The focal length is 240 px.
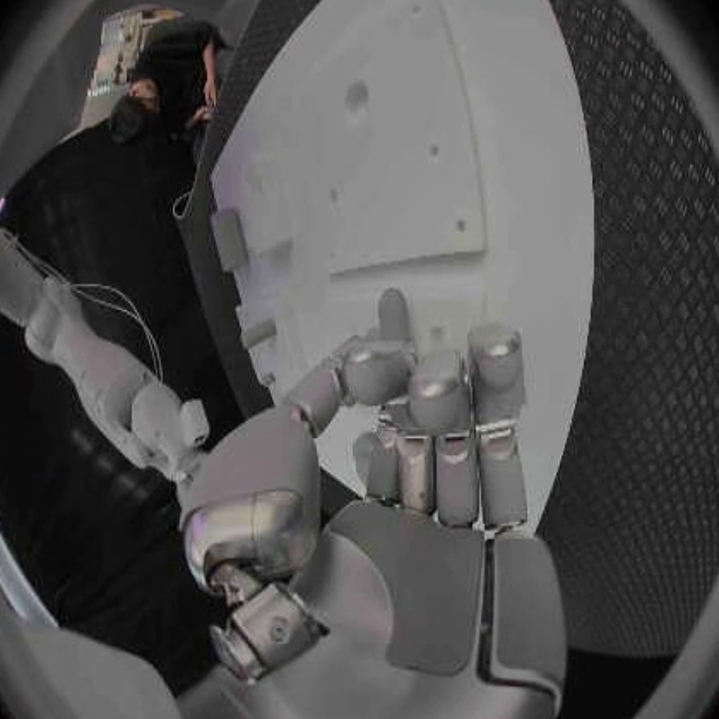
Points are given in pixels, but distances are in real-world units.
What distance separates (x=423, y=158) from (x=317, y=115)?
8.5 cm

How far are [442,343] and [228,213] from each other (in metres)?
0.257

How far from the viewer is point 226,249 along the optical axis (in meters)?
0.230

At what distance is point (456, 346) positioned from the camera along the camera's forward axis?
117 millimetres

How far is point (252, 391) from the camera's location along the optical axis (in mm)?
445

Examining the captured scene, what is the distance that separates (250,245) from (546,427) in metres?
0.289

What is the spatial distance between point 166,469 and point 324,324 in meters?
0.330

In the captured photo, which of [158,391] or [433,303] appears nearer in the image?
[433,303]

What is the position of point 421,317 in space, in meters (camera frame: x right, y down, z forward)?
(0.035, -0.019, 0.125)

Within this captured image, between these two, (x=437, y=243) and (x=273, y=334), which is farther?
(x=273, y=334)

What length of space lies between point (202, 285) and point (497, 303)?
1.922ft

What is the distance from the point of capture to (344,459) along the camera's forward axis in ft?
0.886

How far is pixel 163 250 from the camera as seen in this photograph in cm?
76.7

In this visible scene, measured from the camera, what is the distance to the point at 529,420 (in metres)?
0.108

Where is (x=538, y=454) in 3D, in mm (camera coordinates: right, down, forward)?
(108, 45, 109)

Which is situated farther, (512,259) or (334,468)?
(334,468)

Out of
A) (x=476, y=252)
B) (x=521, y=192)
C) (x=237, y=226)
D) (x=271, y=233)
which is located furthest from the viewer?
(x=237, y=226)

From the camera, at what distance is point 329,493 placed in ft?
1.192

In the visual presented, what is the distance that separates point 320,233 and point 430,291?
0.298 ft

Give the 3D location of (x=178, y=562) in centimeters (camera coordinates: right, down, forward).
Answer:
(-90.9, 80.3, 76.3)

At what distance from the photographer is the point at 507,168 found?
0.077 m

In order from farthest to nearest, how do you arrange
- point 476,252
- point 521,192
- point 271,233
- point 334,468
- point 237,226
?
1. point 334,468
2. point 237,226
3. point 271,233
4. point 476,252
5. point 521,192

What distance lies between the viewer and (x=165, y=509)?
962mm
